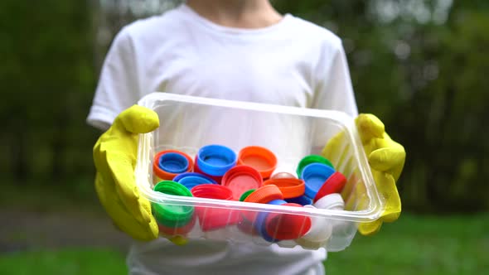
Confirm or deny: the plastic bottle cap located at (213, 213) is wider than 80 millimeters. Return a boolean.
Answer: False
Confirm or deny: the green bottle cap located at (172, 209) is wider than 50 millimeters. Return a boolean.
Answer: False
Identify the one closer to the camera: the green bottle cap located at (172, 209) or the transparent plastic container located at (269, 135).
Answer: The green bottle cap
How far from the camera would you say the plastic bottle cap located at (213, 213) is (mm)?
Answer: Approx. 743 millimeters
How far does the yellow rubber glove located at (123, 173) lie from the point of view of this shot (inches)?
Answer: Approx. 29.7 inches
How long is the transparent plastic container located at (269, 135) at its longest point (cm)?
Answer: Approx. 25.1 centimeters
